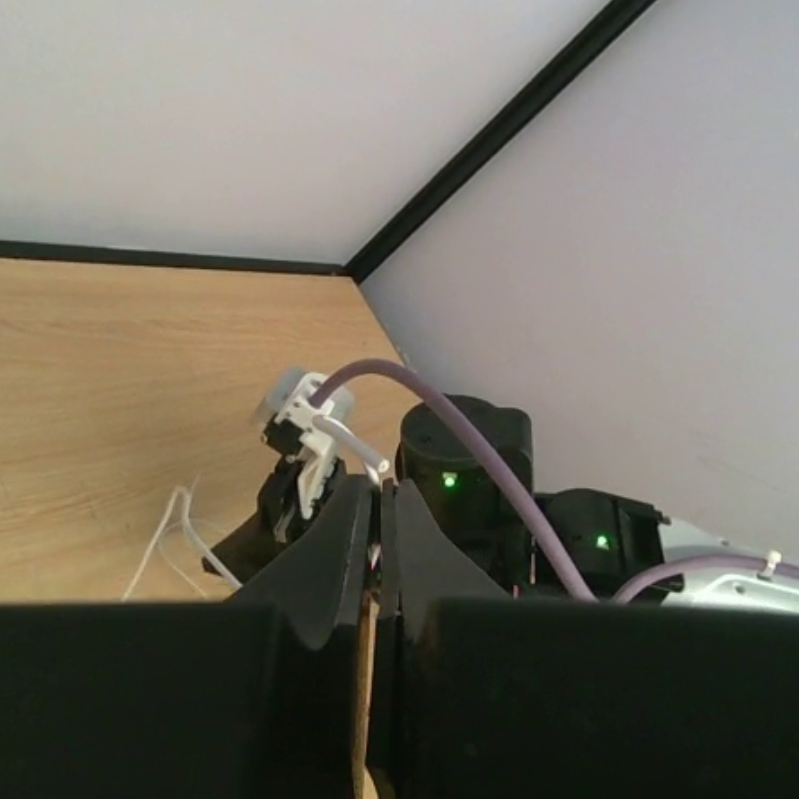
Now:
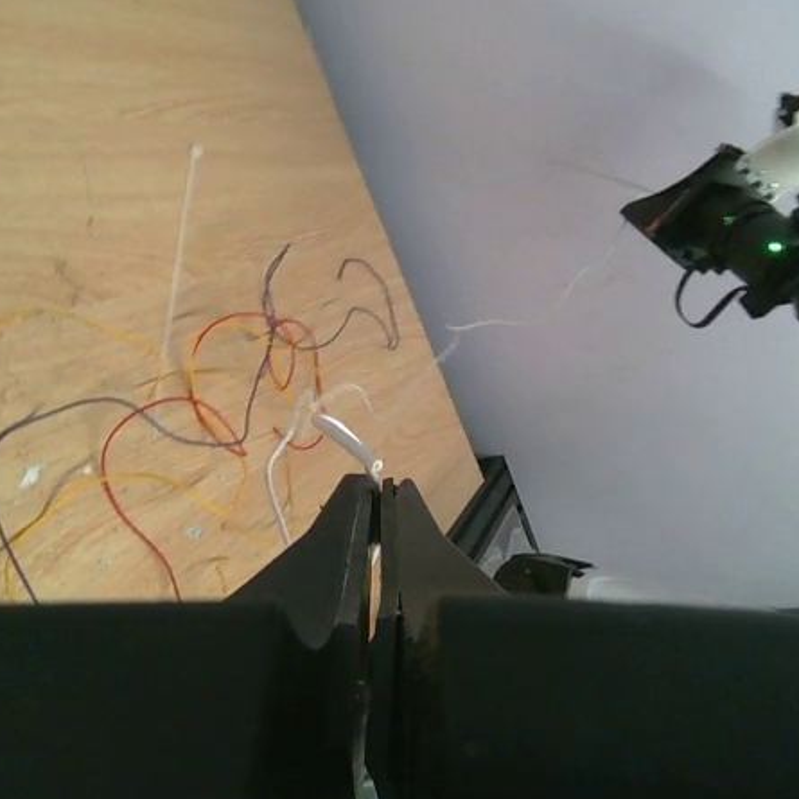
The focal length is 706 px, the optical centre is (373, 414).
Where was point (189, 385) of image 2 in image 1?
hidden
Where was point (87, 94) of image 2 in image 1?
[245, 458]
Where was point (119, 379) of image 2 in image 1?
hidden
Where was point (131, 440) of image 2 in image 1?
hidden
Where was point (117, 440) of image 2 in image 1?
hidden
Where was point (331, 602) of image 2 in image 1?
on the gripper
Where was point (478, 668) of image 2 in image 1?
on the gripper
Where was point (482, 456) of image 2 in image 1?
hidden
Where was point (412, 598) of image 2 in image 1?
on the gripper
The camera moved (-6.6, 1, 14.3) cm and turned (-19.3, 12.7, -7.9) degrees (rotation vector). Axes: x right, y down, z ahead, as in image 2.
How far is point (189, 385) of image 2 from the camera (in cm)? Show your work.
Same point in image 1: hidden, so can't triangulate
Depth by eye ≈ 48.7 cm
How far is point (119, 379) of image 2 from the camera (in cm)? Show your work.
Same point in image 1: hidden, so can't triangulate
Depth by eye ≈ 43.8 cm
